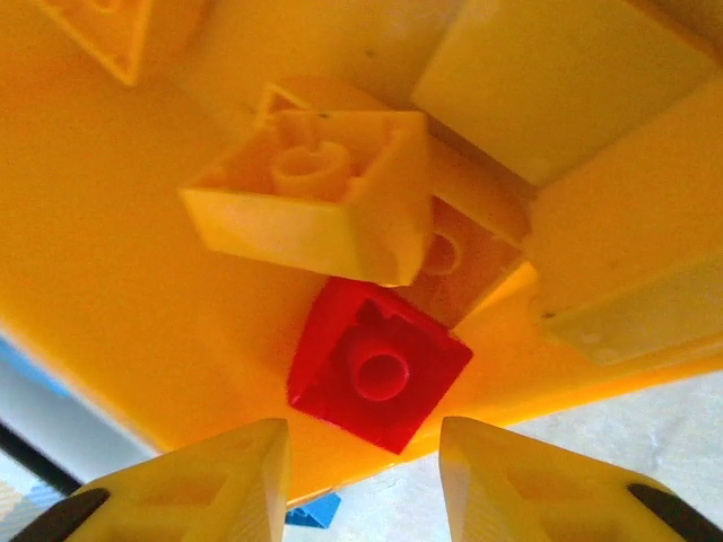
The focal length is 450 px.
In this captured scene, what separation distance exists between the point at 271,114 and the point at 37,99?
0.06 m

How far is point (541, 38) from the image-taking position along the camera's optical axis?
7.5cm

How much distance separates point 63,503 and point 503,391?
86 mm

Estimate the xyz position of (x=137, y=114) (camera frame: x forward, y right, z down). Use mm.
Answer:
(116, -58, -42)

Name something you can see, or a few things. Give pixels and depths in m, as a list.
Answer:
- yellow bin (102, 226): 0.103 m
- red brick (379, 361): 0.103 m

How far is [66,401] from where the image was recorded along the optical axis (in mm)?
181

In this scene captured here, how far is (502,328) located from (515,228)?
0.096 feet

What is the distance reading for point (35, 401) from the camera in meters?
0.18

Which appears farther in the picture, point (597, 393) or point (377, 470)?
point (377, 470)

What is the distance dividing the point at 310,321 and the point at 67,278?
0.184ft

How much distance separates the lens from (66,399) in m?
0.18

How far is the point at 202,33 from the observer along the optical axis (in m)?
0.11

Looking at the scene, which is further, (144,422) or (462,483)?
(144,422)

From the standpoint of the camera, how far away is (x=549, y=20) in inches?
2.87

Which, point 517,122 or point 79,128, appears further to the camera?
point 79,128

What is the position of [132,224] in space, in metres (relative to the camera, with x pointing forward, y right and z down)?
(0.107, -0.054, -0.012)

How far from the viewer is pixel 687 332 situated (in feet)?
0.21

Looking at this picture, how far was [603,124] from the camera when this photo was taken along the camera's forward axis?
0.08 m
